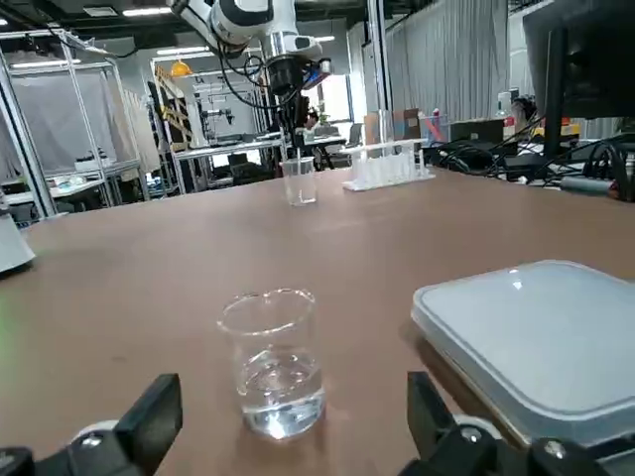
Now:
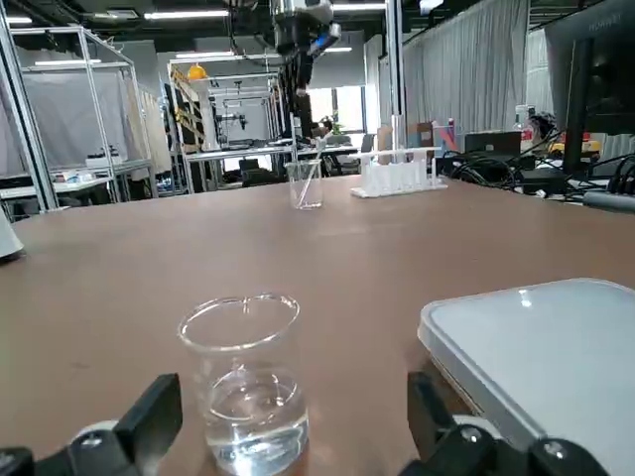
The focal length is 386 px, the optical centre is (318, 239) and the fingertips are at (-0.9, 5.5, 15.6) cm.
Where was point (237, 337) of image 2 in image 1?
[263, 325]
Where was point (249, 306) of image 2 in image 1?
[270, 299]
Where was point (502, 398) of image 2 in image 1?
[492, 372]
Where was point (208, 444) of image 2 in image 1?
[244, 412]
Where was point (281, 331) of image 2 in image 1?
[300, 318]
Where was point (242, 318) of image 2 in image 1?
[265, 309]
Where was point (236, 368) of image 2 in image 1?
[263, 350]
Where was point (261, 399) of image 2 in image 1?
[284, 374]
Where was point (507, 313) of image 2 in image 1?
[491, 294]
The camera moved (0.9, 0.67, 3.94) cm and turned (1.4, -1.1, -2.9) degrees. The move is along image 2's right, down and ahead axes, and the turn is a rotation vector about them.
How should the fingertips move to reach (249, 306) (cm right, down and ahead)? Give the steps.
Match in image 1: (270, 299)
Lens distortion: small
With the camera's turn undone = (270, 299) rotated by (-1.4, 1.1, 2.9) degrees = (274, 306)
Shift in x = 274 - 249 = 25 px
Pixels from centre = 274 - 318 = -44 px
Depth = (focal length * move right - pixels from centre * move ahead) / shift = (386 * 0.9 - (-44) * 3.94) / 25 = (347.4 - (-173.36)) / 25 = 520.76 / 25 = 20.8 cm
Right of the camera = (x - centre x) * depth / focal length = (249 - 318) * 20.8 / 386 = -3.7 cm
Down from the camera = (y - centre y) * depth / focal length = (306 - 239) * 20.8 / 386 = 3.6 cm
From the fingertips = (right, down, depth) - fingertips = (-3.7, 3.6, 20.8) - (-0.9, 5.5, 15.6) = (-2.8, -1.9, 5.2) cm
Between the fingers? no
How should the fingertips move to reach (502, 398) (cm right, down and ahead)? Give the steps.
Match in image 1: (492, 372)
Lens distortion: small
With the camera's turn undone = (492, 372) rotated by (-1.4, 1.1, 2.9) degrees = (495, 393)
Shift in x = 495 - 502 = -7 px, too small to triangulate
Estimated depth: about 16.8 cm
Right of the camera = (x - centre x) * depth / focal length = (502 - 318) * 16.8 / 386 = 8.0 cm
Down from the camera = (y - centre y) * depth / focal length = (398 - 239) * 16.8 / 386 = 6.9 cm
From the fingertips = (right, down, depth) - fingertips = (8.0, 6.9, 16.8) - (-0.9, 5.5, 15.6) = (8.9, 1.4, 1.2) cm
Between the fingers? no
